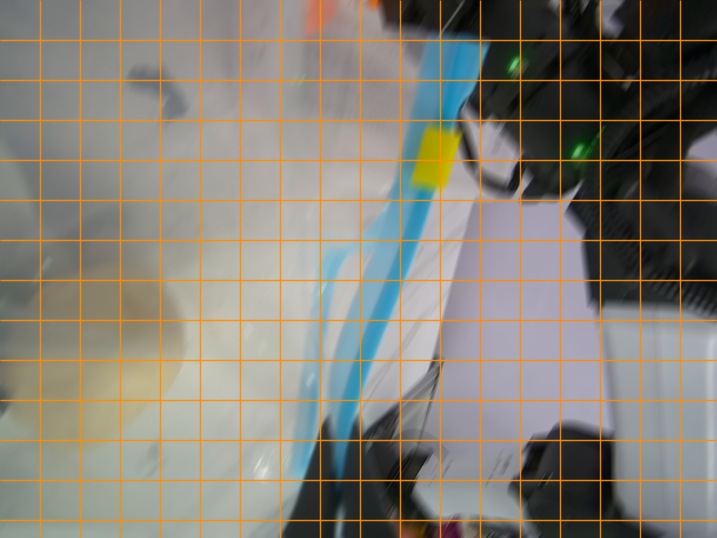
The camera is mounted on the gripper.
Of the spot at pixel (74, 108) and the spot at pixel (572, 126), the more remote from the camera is the spot at pixel (572, 126).
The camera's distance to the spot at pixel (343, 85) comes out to 0.266 metres.
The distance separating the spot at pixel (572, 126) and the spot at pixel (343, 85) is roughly 0.181 metres.
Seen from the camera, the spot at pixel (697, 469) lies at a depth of 0.202 metres.
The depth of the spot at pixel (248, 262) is 0.246 metres.
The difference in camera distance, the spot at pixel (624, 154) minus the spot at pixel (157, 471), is -0.078 metres.
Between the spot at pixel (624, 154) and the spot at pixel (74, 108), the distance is 0.277 metres.
